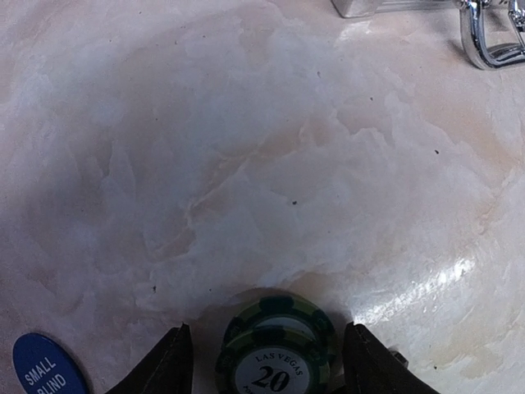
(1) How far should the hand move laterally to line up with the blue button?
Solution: 4.0 inches to the left
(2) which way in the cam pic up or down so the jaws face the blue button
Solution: down
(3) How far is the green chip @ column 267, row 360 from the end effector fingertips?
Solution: 0.5 inches
